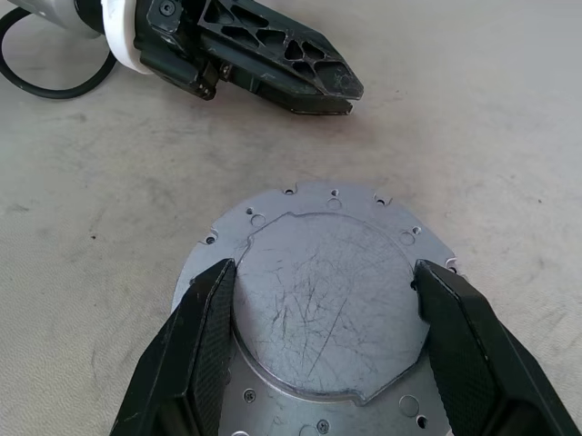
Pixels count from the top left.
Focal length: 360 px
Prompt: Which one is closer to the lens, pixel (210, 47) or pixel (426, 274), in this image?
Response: Pixel (426, 274) is closer to the camera.

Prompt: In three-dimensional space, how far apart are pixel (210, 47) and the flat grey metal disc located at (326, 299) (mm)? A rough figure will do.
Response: Close to 107 mm.

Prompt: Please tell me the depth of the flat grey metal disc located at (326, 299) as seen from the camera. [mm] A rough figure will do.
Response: The flat grey metal disc located at (326, 299) sits about 100 mm away.

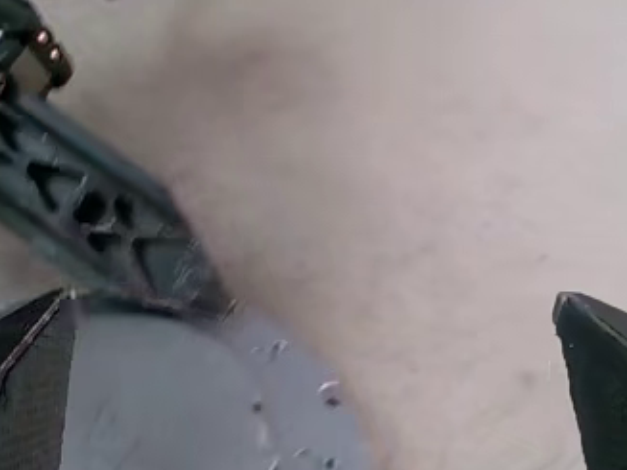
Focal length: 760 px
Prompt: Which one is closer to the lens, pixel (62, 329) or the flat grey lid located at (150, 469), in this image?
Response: Pixel (62, 329) is closer to the camera.

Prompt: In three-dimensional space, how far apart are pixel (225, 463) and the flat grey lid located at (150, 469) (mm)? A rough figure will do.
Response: Close to 15 mm.

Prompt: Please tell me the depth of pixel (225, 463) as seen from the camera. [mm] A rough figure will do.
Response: Pixel (225, 463) sits about 150 mm away.

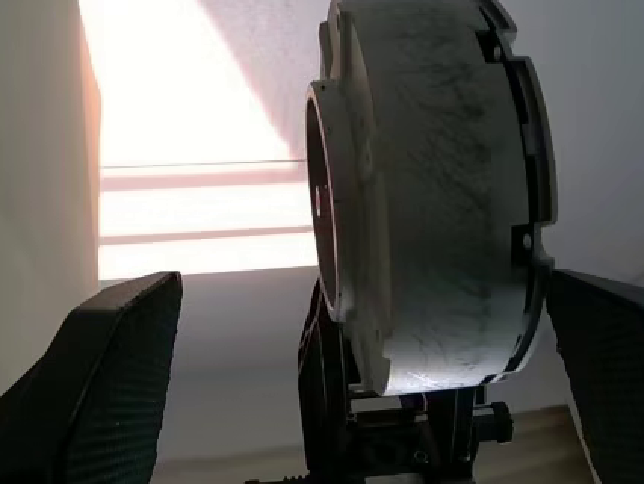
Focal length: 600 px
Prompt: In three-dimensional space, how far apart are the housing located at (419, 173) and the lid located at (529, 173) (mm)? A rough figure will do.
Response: Close to 17 mm.

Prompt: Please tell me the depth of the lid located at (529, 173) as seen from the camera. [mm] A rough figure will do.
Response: The lid located at (529, 173) sits about 92 mm away.

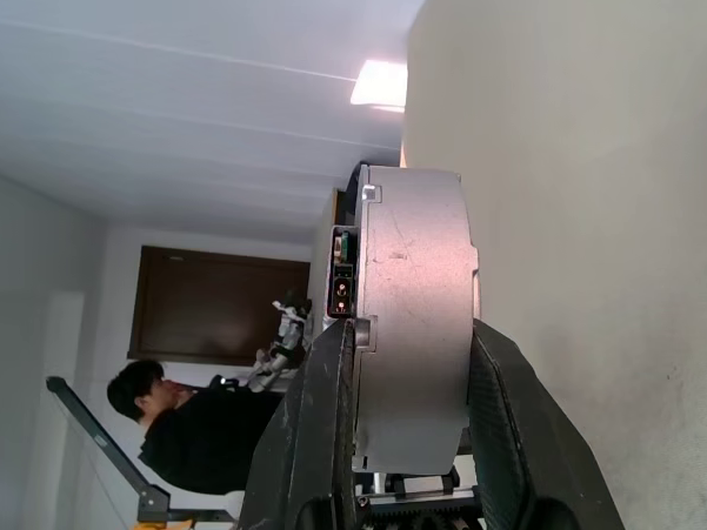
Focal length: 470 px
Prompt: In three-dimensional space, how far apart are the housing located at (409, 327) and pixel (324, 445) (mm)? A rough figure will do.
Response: Close to 33 mm.

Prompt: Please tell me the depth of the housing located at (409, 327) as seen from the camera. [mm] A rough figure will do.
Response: The housing located at (409, 327) sits about 92 mm away.

